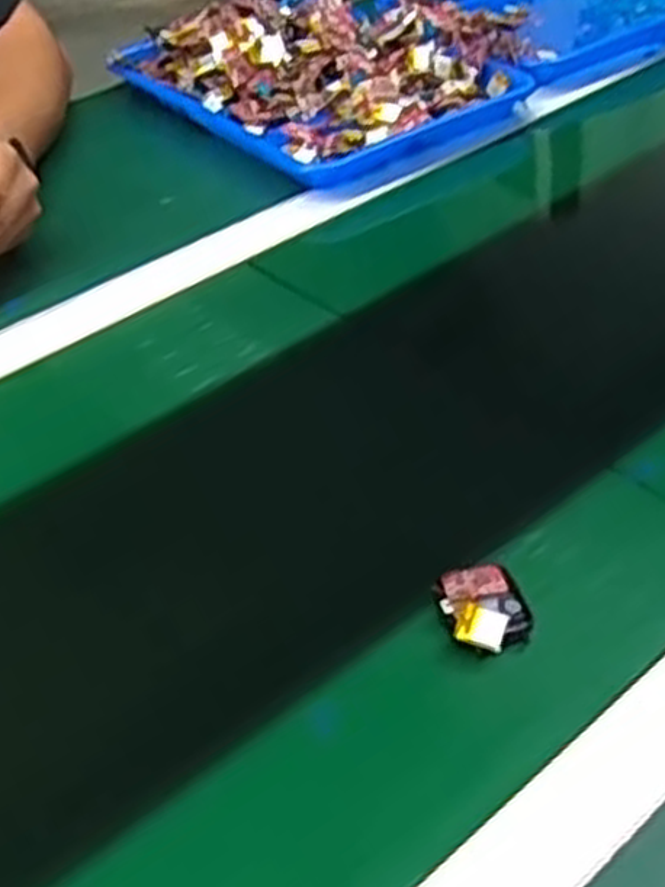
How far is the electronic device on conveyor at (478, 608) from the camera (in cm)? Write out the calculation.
Opposite edges: (458, 568), (499, 654)
True size ≈ 4.4 cm
Apparent size = sqrt((499 - 458)^2 + (654 - 568)^2) = 95 px
Focal length ≈ 1090 px
Depth = focal length * true size / apparent size = 1090 * 4.4 / 95 = 50.5 cm
